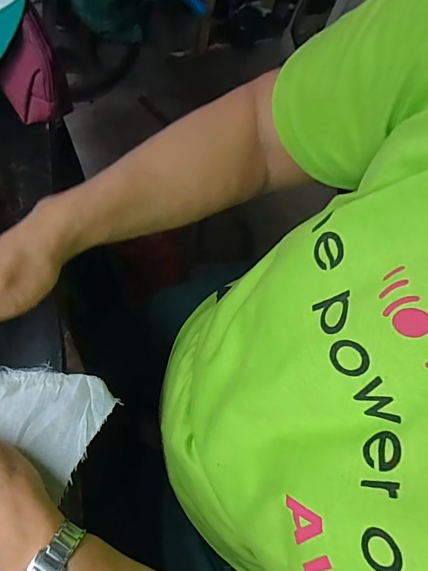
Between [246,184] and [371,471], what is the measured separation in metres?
0.242

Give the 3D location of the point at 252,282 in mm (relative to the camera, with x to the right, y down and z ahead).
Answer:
(24, 2, 304)

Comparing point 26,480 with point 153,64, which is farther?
point 153,64

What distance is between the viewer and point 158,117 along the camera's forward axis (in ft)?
4.767

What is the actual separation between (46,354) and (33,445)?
7.7 cm

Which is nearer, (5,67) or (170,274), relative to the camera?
(5,67)

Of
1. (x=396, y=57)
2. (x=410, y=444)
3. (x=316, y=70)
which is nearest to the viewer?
(x=410, y=444)

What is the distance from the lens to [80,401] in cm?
31.4

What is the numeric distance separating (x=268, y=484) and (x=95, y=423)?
5.72 inches

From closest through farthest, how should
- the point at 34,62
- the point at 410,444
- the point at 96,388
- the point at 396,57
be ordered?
the point at 410,444 → the point at 396,57 → the point at 96,388 → the point at 34,62

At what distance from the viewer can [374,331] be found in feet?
0.677

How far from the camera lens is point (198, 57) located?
5.018 ft

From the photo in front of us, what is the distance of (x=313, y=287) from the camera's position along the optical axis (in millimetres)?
239

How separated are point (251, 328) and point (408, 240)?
0.112 m

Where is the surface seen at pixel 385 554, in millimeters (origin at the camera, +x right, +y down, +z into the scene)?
(76, 124, 182)

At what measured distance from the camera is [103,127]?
4.518 ft

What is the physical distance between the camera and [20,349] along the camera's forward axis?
319 millimetres

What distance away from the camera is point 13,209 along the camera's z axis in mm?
399

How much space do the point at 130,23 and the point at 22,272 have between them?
1.464 m

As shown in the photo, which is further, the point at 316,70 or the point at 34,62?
the point at 34,62

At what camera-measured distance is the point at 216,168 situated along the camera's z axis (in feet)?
1.130

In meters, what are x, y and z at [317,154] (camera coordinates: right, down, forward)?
(0.064, -0.082, 0.305)

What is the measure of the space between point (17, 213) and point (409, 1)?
339 mm
